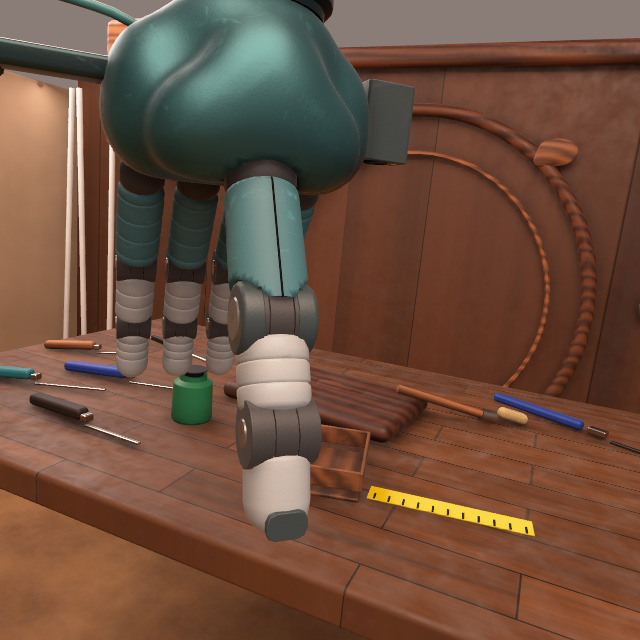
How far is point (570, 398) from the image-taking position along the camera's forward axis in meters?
1.757

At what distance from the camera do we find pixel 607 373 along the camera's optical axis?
67.03 inches

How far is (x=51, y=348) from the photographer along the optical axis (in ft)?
4.193

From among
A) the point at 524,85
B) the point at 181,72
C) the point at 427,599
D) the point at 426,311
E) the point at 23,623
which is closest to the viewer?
the point at 181,72

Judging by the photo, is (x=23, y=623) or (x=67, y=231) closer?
(x=23, y=623)

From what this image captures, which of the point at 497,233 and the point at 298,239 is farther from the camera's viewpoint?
the point at 497,233

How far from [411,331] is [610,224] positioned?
716mm

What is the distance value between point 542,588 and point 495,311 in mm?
1314

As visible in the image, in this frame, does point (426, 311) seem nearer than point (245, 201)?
No

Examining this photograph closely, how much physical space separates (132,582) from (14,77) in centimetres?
203.8

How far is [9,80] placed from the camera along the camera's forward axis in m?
2.221

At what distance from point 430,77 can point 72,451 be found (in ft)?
5.228

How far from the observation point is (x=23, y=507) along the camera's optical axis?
186.8 cm

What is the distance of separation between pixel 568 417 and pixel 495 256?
0.818m

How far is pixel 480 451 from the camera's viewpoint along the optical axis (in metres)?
0.933

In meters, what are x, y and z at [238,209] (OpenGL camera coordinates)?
(-0.025, 0.034, -0.166)

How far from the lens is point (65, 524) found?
1796 mm

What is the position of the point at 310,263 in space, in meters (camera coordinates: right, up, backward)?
(-0.037, 0.217, -2.063)

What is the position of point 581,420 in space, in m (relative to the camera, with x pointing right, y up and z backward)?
(0.525, -0.202, -1.075)

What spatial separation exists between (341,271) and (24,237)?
4.819ft

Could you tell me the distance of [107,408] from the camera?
3.167ft

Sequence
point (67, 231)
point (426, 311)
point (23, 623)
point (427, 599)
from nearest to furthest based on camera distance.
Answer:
point (427, 599), point (23, 623), point (426, 311), point (67, 231)

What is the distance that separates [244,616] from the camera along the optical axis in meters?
1.469
